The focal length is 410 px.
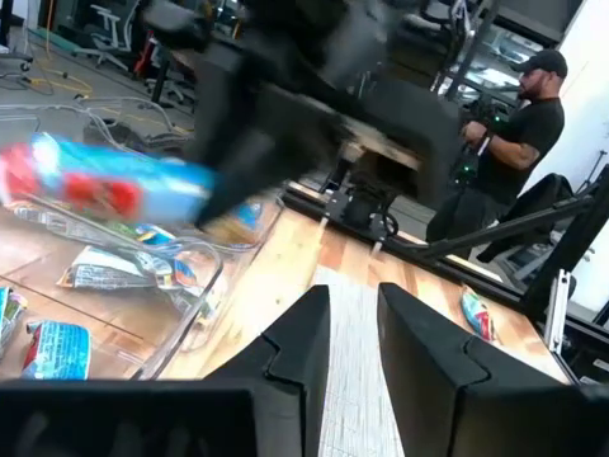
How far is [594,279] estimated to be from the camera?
9.669ft

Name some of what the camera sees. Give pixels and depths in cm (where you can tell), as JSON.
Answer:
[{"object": "bins", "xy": [170, 333], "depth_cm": 34.5}, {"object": "person", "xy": [519, 140]}]

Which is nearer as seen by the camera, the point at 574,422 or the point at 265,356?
the point at 574,422

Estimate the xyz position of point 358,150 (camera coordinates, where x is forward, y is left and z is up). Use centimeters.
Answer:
(19.9, -2.6, 3.8)

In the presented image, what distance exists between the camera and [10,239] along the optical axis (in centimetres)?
37.4

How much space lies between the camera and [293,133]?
192mm

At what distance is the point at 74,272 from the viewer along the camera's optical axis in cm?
36.1

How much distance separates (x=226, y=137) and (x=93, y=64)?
5.085m

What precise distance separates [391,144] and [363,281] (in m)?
0.436

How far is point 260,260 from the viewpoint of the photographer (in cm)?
53.4

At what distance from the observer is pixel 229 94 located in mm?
205

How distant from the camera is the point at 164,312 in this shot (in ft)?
1.197

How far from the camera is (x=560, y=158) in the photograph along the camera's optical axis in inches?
129.30

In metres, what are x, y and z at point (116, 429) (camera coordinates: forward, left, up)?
(0.036, 0.016, -0.017)

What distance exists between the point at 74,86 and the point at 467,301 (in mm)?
4067

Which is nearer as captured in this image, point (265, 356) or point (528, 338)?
point (265, 356)

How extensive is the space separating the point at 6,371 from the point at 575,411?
29.9 centimetres

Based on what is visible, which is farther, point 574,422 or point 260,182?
point 260,182
